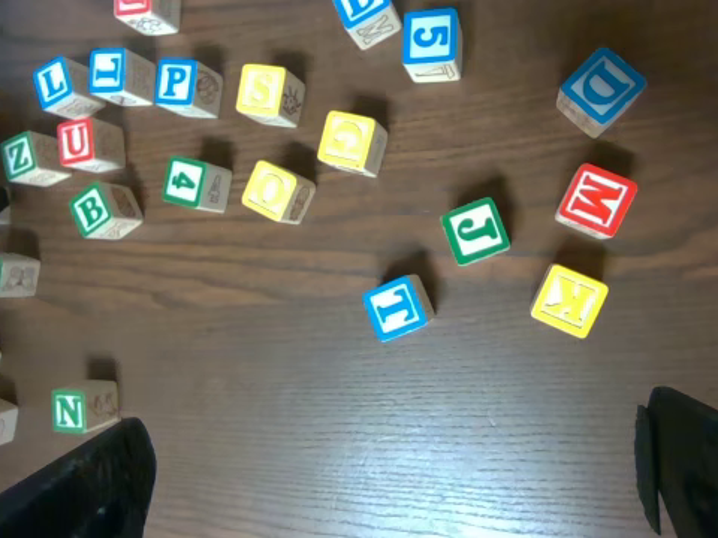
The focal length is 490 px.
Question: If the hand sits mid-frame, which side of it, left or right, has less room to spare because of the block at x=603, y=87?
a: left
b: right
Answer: b

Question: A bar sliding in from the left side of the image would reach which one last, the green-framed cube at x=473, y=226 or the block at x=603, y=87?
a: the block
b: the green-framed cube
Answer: a

